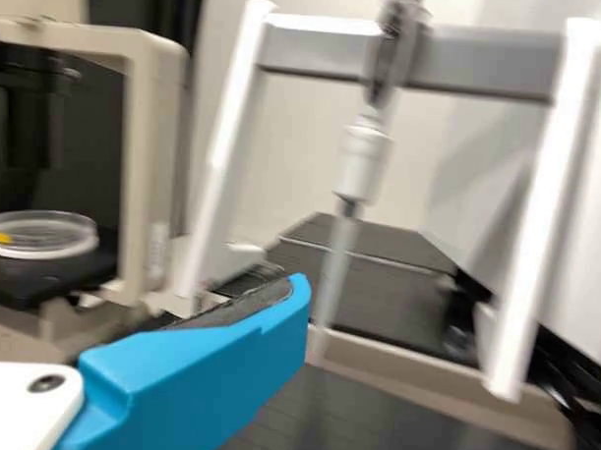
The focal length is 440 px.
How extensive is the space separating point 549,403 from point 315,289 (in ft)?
0.804

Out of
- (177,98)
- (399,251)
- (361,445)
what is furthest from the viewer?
(399,251)

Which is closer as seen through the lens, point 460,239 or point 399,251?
point 460,239

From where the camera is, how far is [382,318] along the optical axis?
1.452 feet

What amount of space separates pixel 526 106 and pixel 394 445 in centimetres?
31.1

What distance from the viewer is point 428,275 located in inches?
24.23

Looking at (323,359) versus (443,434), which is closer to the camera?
(443,434)

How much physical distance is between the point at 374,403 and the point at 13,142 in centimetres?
38.3

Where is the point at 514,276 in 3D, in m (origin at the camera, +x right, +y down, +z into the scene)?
(0.156, 0.038, 0.325)

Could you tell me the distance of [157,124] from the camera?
362 millimetres

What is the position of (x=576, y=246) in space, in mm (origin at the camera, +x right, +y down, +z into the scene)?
(196, 15, 317)

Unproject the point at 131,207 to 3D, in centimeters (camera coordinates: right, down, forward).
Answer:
(-14.4, -1.5, 37.7)

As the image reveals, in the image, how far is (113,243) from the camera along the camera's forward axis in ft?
1.606

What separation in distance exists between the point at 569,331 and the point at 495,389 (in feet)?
0.215

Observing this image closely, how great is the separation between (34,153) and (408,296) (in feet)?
1.367

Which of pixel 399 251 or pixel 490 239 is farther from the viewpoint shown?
pixel 399 251

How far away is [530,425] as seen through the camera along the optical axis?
0.360 meters

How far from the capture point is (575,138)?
1.054ft

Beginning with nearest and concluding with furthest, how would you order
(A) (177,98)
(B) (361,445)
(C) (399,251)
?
(B) (361,445) → (A) (177,98) → (C) (399,251)

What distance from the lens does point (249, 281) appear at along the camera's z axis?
19.08 inches

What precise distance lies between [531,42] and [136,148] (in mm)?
315

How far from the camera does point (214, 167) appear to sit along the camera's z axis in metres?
0.409

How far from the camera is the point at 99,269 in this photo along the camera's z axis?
415 mm
